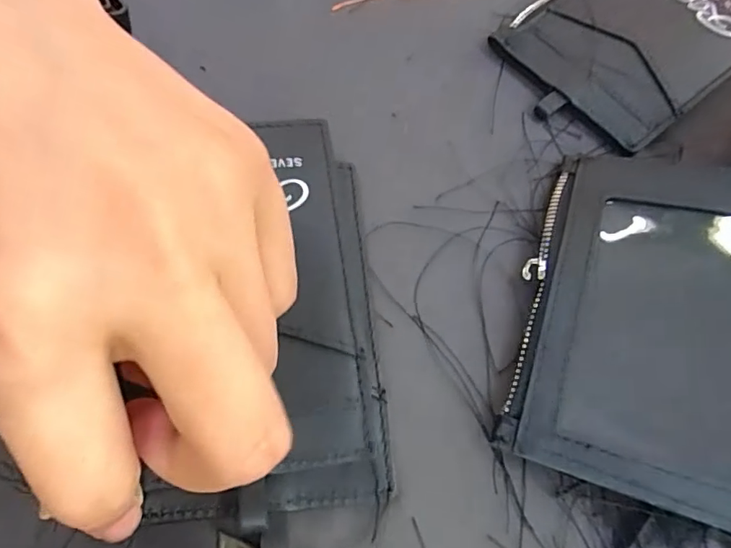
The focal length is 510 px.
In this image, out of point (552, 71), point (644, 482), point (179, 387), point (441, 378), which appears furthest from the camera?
point (552, 71)

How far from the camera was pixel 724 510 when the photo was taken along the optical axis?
13.3 cm

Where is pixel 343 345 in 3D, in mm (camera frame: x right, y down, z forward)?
(-7, 20, 146)

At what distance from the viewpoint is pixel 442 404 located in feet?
0.511

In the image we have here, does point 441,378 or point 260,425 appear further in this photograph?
point 441,378

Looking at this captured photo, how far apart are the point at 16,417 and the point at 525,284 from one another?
5.69 inches

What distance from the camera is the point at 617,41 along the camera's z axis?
0.211 metres

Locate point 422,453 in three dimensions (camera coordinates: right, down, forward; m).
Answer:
(0.015, 0.050, 0.151)

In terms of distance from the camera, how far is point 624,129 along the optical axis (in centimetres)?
19.9

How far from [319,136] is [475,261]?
6.7 centimetres

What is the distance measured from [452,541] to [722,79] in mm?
205

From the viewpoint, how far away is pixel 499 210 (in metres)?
0.186

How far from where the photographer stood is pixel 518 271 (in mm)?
175

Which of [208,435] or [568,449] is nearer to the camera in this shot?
[208,435]

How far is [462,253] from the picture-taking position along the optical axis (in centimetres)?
17.7

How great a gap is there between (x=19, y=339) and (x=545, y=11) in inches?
8.91

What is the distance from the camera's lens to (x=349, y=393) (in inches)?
5.59

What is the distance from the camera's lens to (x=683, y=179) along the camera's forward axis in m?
0.177

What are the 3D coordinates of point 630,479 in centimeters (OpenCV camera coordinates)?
(6.6, 5.1, 13.9)

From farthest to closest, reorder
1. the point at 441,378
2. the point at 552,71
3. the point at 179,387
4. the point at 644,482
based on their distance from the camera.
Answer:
the point at 552,71, the point at 441,378, the point at 644,482, the point at 179,387

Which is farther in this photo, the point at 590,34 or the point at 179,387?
the point at 590,34

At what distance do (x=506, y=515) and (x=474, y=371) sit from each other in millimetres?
39

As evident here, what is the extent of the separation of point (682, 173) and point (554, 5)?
92mm
